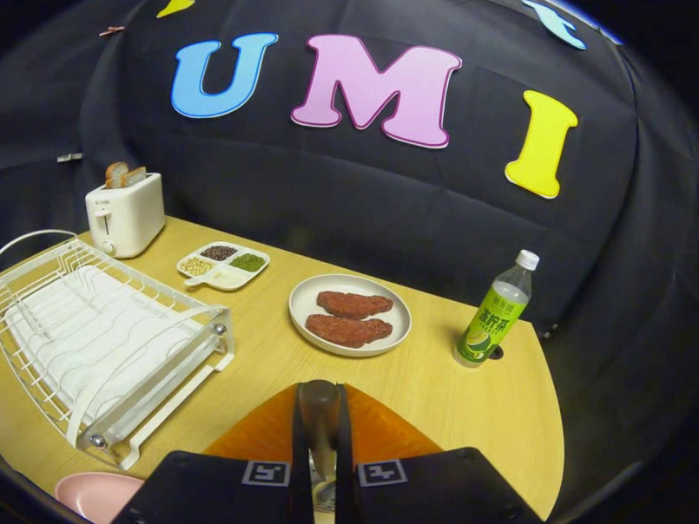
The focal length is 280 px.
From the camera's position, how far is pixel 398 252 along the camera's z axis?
25.04 inches

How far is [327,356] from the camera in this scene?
1.180 feet

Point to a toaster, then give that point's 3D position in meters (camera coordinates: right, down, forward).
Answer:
(126, 214), at (-0.408, -0.107, 0.400)

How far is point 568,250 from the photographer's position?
1.890 ft

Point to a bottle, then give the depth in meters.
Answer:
[493, 312], 0.340 meters

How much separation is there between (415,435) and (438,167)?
571 mm

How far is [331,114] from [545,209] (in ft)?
1.769

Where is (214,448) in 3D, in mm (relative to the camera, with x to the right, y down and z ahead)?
(-44, 73, 68)

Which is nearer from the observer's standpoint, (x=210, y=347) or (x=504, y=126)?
(x=210, y=347)

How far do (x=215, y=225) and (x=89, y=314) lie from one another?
439 mm

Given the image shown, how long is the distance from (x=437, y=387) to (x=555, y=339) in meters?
0.624

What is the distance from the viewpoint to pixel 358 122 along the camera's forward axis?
52.2cm

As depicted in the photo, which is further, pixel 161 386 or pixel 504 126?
pixel 504 126

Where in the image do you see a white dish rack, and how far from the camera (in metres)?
(102, 339), 0.260 metres

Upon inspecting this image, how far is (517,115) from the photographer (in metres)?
0.459

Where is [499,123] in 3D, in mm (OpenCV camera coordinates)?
(328, -340, 476)

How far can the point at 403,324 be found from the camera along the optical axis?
0.428 meters

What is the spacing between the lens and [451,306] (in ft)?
1.802

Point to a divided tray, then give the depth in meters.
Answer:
[223, 265], 0.474 meters

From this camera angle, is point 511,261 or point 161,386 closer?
point 161,386

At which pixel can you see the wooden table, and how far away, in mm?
(457,400), 314 mm

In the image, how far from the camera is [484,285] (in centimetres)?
64.4
